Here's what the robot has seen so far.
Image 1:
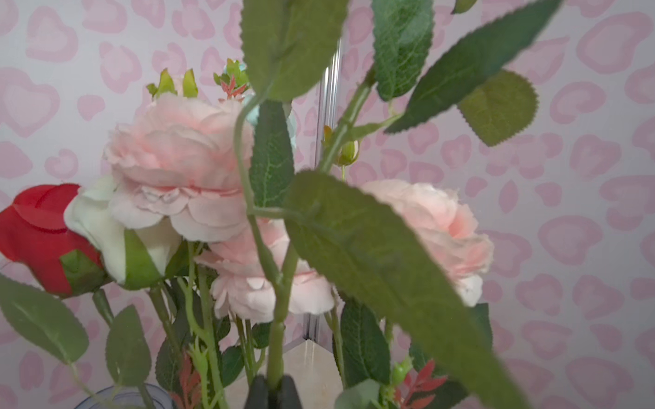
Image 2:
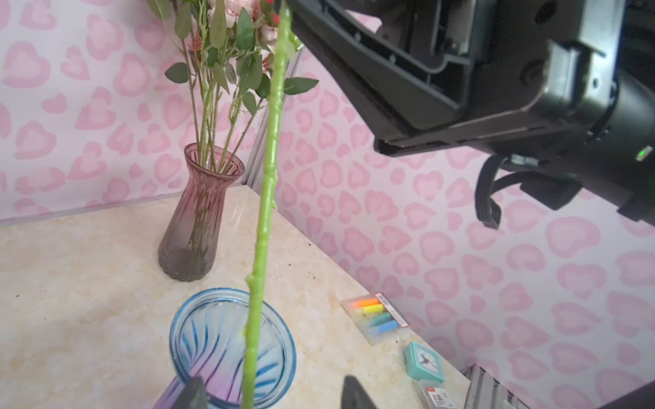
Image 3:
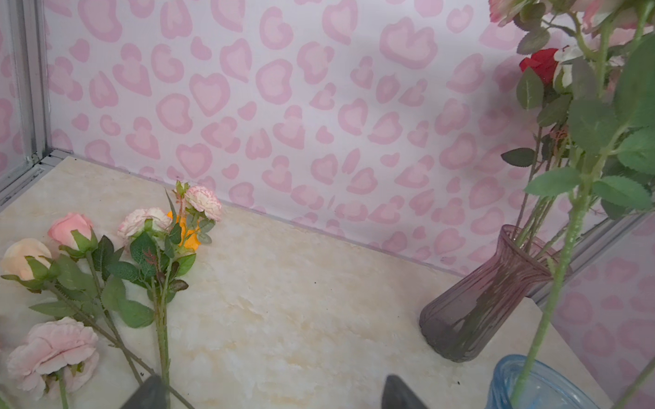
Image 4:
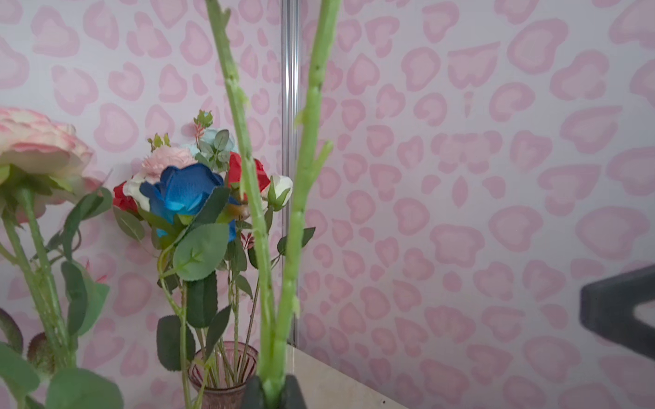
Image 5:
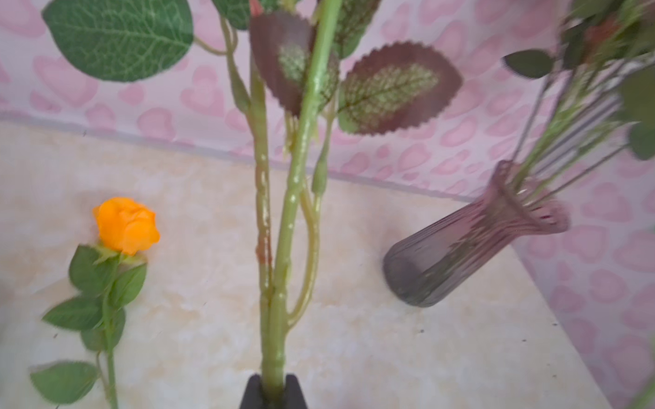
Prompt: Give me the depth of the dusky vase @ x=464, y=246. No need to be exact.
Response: The dusky vase @ x=464, y=246 sits about 0.44 meters away.

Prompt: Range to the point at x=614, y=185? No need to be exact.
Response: Looks like 0.71 meters.

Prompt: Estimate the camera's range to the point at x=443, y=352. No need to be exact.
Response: Depth: 0.49 meters.

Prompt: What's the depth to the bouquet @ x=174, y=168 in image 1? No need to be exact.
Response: It's 0.11 meters away.

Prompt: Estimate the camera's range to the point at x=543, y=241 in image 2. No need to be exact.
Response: Close to 0.67 meters.

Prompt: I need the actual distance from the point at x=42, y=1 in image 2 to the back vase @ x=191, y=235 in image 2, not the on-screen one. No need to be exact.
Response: Roughly 0.37 meters in a straight line.

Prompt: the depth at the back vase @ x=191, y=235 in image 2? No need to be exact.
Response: 0.48 meters.

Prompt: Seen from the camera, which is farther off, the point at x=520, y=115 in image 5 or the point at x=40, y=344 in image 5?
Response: I think the point at x=520, y=115 in image 5.

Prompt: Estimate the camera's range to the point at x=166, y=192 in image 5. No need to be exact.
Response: The depth is 0.40 meters.

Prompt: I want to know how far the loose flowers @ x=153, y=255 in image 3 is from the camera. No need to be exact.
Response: Depth: 0.40 meters.

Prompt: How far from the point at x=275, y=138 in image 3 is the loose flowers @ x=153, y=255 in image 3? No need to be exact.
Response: The distance is about 0.31 meters.

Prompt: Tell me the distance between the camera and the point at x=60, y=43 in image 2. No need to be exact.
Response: I'd say 0.41 meters.

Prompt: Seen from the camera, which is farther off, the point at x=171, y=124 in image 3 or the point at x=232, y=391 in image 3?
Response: The point at x=171, y=124 in image 3 is farther.

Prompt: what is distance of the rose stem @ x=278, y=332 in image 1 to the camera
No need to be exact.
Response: Depth: 0.09 meters.

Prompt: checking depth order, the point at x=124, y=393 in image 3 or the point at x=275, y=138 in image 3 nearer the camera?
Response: The point at x=124, y=393 in image 3 is closer to the camera.

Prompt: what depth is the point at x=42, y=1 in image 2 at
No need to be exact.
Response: 0.37 meters from the camera.

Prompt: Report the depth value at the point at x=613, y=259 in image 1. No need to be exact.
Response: 0.53 meters.

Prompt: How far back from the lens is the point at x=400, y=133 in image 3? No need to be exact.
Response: 0.65 meters, roughly.

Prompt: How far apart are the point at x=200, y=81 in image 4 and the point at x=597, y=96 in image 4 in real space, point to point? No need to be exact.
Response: Approximately 0.63 meters.

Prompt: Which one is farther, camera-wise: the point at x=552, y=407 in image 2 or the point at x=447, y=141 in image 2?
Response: The point at x=552, y=407 in image 2, by depth.

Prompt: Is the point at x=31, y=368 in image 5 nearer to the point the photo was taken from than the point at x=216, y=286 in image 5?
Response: Yes.

